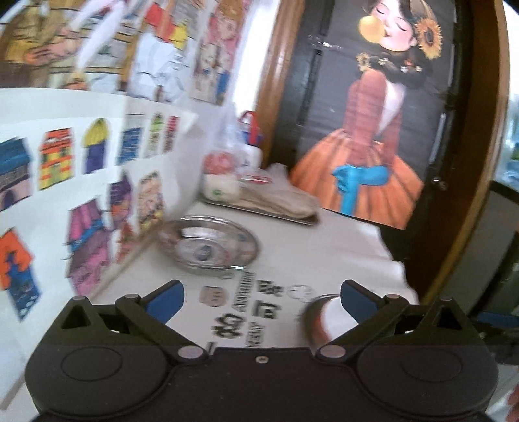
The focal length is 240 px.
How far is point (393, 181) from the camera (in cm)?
95.3
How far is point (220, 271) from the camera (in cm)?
36.1
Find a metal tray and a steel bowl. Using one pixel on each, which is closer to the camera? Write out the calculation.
Metal tray: pixel (312, 220), depth ~ 61.0 cm
Steel bowl: pixel (210, 245), depth ~ 40.6 cm
Comparison: 40.6 < 61.0
Answer: steel bowl
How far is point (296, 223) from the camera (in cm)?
59.7
